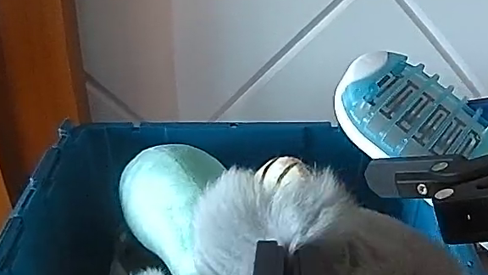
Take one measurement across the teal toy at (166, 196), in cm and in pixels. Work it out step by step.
Physical span ≈ 9.7 cm
Endpoints: (151, 250), (181, 144)
Span in the image = √((181 - 151)² + (250 - 144)²) = 110 px
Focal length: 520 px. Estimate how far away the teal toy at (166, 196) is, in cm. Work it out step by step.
Depth = focal length × physical span / span in the image = 520 × 9.7 / 110 = 45.9 cm
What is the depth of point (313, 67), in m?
0.776
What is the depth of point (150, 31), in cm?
72.4
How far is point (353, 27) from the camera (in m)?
0.752
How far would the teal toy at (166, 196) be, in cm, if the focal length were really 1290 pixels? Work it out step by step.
Depth = focal length × physical span / span in the image = 1290 × 9.7 / 110 = 113.8 cm
